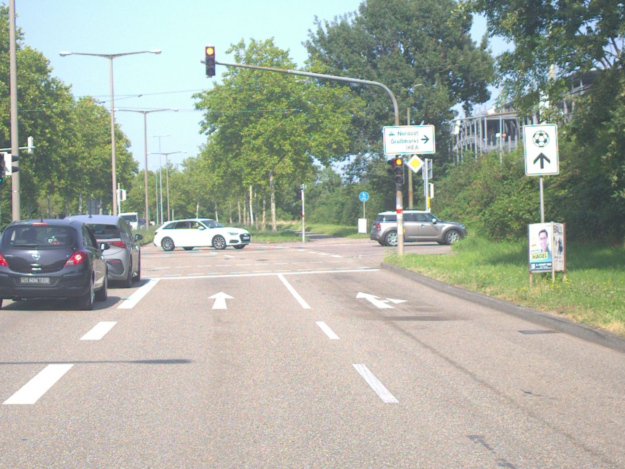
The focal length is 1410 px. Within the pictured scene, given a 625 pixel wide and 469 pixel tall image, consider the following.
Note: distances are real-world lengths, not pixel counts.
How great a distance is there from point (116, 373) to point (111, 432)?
388 centimetres

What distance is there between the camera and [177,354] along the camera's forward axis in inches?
625

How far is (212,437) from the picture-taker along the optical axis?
32.9ft

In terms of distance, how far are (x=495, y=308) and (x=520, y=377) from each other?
422 inches

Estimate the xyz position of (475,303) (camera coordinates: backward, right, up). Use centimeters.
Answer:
(-2532, 292, -123)

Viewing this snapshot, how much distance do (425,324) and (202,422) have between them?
32.4 feet

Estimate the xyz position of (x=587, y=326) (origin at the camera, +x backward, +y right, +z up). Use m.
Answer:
(-18.06, 3.51, -1.17)

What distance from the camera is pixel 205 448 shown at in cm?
956

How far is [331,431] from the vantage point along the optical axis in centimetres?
1019

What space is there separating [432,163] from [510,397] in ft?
102

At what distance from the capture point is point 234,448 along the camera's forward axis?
9.53 m

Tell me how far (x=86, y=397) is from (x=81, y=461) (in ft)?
10.0

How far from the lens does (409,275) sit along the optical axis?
3511 cm

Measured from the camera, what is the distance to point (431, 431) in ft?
33.2

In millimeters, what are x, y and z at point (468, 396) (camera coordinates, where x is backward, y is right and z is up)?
(-12327, 1358, -1401)

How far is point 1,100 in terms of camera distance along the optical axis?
77.0 m

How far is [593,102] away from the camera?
84.4ft

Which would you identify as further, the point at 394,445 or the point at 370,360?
the point at 370,360

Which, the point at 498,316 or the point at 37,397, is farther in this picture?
the point at 498,316

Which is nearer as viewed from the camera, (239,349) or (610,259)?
(239,349)

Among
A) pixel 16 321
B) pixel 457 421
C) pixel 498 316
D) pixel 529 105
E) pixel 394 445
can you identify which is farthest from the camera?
pixel 529 105

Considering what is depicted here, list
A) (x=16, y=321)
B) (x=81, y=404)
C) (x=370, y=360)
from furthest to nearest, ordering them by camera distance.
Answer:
(x=16, y=321) → (x=370, y=360) → (x=81, y=404)

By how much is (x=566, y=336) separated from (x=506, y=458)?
9806 millimetres
